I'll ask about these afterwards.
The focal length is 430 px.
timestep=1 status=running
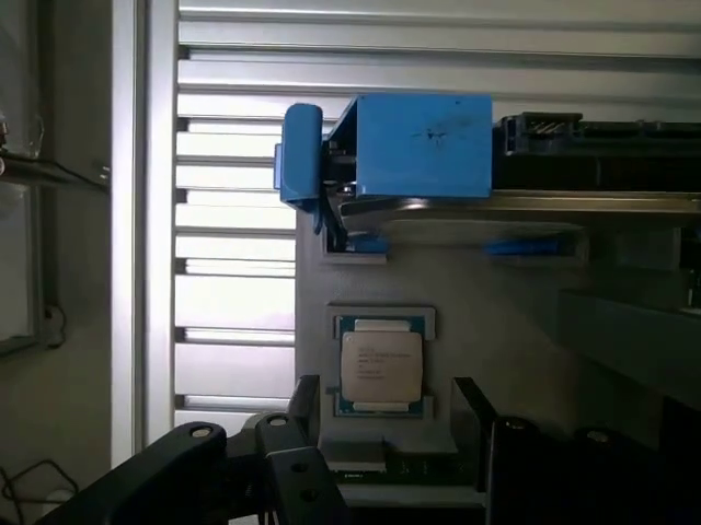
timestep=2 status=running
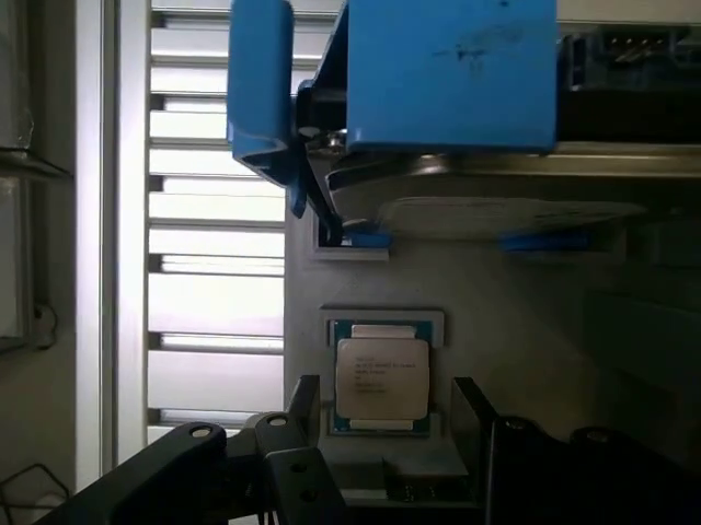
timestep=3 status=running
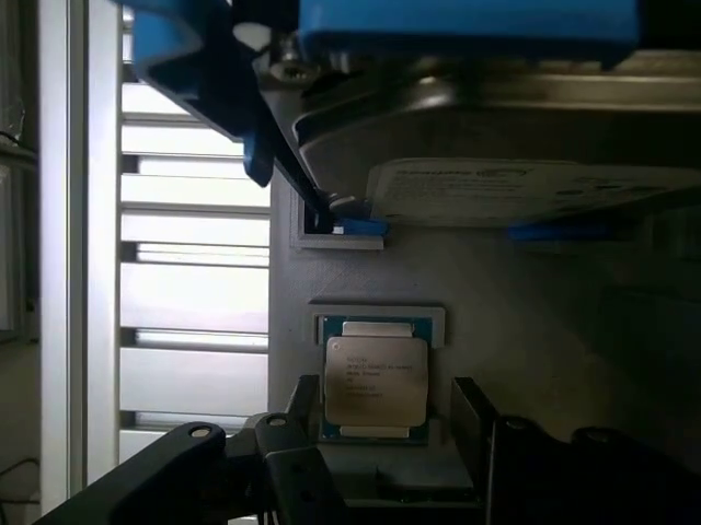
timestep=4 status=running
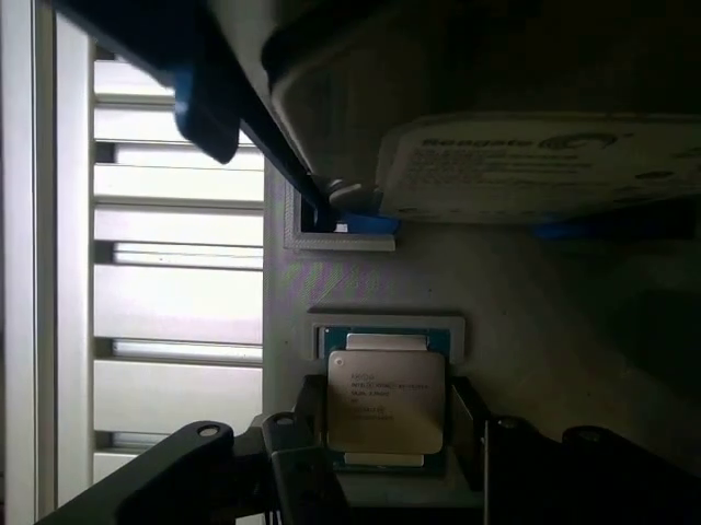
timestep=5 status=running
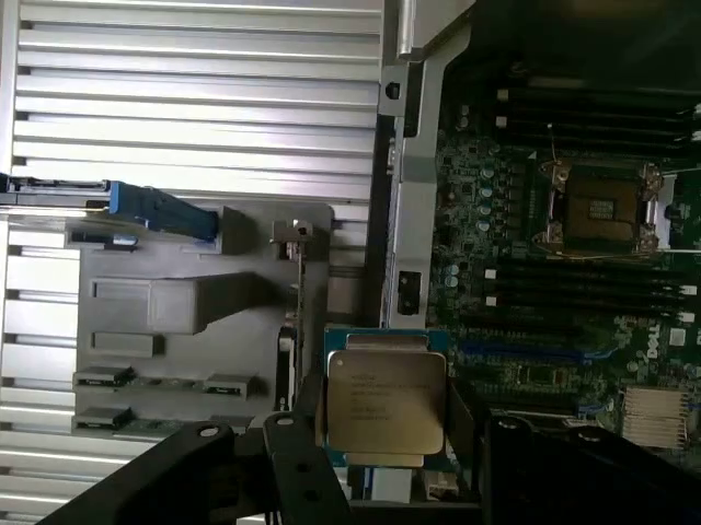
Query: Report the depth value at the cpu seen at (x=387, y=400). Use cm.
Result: 13.6 cm
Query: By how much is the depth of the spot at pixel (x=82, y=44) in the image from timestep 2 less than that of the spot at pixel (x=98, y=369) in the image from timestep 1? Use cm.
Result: 85.9 cm
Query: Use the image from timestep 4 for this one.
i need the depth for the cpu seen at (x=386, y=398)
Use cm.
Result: 14.6 cm
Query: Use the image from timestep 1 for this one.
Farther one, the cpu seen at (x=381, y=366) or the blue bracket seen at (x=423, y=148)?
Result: The cpu
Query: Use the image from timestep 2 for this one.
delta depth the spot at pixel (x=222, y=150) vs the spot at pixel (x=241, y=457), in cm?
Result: 11.6 cm
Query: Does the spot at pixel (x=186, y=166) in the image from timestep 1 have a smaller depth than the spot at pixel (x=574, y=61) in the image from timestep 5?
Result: Yes
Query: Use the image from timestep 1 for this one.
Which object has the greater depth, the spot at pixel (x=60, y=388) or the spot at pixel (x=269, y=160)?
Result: The spot at pixel (x=60, y=388)
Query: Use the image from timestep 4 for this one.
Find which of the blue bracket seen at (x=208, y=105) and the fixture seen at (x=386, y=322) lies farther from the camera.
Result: The fixture
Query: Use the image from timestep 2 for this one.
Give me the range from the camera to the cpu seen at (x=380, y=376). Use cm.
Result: 19.7 cm
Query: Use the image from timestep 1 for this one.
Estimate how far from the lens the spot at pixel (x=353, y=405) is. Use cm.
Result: 23.0 cm
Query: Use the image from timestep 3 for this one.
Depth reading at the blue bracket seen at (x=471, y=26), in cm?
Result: 3.1 cm
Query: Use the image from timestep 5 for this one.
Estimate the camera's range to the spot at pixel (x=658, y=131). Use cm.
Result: 33.4 cm
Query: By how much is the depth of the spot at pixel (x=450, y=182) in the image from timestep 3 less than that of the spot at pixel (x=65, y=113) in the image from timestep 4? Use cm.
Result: 8.7 cm
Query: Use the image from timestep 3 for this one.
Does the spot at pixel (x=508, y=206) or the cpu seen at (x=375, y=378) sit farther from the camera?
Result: The cpu seen at (x=375, y=378)
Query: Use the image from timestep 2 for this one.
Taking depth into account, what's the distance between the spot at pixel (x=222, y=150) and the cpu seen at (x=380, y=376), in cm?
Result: 13.4 cm
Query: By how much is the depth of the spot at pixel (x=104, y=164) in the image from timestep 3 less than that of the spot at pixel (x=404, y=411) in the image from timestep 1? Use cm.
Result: 3.5 cm
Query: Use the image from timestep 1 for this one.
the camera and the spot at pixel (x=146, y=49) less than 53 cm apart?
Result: Yes
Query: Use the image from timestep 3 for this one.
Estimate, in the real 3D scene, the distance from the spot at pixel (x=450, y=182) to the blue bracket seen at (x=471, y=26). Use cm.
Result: 5.4 cm
